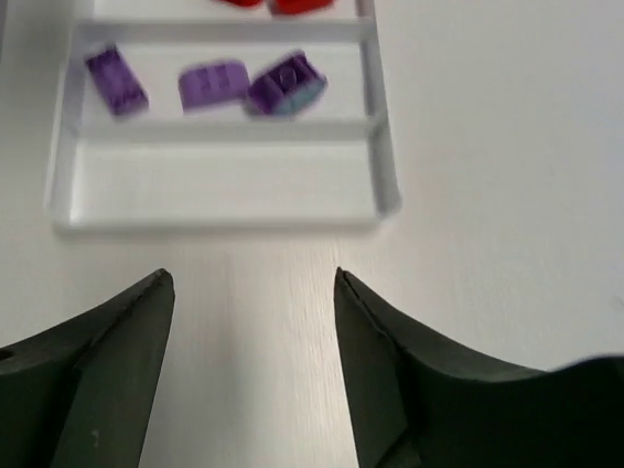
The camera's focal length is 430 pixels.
Keeping the purple brick at (291, 84) where it is, which way must the purple lego at (120, 89) be moved to reach it, right or left?
Answer: right
in this photo, which way does the purple lego at (120, 89) have to slide to end up at the white tray at (216, 167): right or left?
Answer: right
is the purple lego at (120, 89) more than 80 millimeters across
Reply YES or NO.
Answer: NO
To reach the white tray at (216, 167), which vertical direction in the picture must the purple lego at (120, 89) travel?
Answer: down
